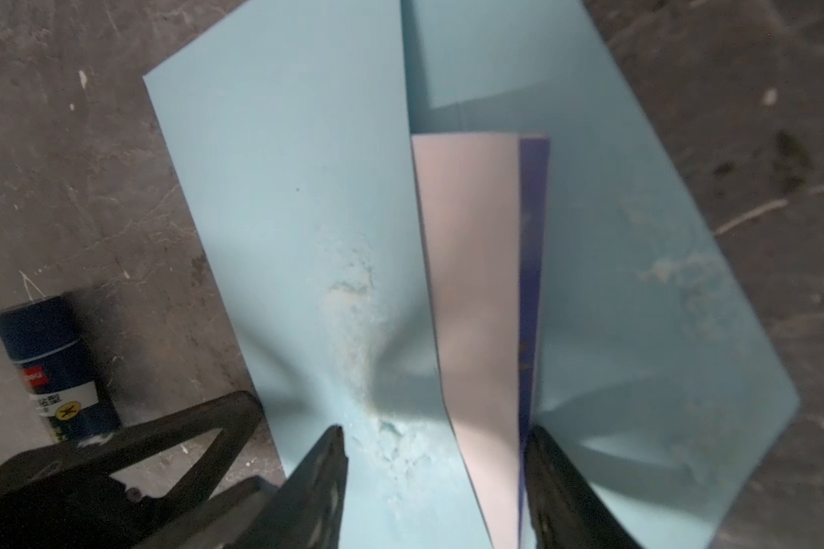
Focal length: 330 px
gap between jaw tips and the envelope at (378,46), in inches? Answer in a sentence.
Answer:
It measures 3.9 inches.
